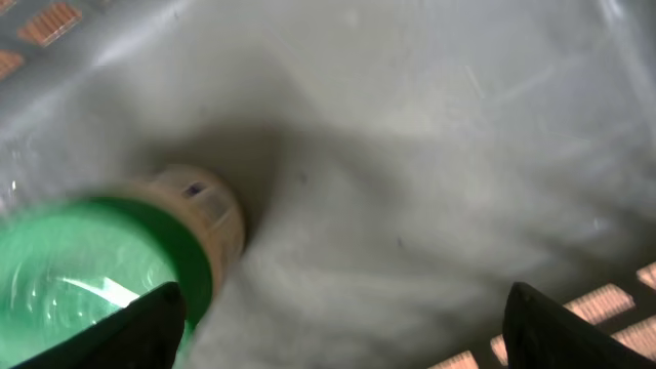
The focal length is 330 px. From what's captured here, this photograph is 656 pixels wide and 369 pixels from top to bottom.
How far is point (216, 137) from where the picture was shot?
17.3 cm

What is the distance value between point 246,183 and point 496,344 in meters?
0.148

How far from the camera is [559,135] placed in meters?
0.161

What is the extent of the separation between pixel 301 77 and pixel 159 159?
8.8 centimetres

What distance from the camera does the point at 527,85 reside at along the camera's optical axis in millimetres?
159

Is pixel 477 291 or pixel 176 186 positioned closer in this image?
pixel 176 186

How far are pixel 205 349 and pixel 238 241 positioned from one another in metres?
0.078

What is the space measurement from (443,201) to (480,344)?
7.3cm

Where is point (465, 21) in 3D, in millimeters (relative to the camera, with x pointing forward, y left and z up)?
(156, -65, 78)

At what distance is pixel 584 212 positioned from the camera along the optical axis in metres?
0.165

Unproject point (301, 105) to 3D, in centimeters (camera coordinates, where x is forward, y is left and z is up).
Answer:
(16.8, 1.4, 4.0)

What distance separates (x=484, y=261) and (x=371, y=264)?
0.192ft

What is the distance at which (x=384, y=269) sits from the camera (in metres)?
0.178

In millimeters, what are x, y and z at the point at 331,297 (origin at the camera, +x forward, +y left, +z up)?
(183, -1, -62)

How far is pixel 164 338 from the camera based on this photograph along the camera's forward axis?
0.086 m

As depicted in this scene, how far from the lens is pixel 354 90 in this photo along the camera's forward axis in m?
0.165

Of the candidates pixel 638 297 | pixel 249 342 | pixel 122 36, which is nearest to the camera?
pixel 638 297

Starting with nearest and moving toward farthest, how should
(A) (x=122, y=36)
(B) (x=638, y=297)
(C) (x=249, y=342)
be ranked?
(B) (x=638, y=297), (A) (x=122, y=36), (C) (x=249, y=342)

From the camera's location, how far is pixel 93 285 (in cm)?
11.0

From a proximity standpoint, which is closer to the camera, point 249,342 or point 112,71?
point 112,71

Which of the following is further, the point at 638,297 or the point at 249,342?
the point at 249,342

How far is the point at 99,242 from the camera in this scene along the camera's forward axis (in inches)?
4.30

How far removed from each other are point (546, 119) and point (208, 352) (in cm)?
22.2
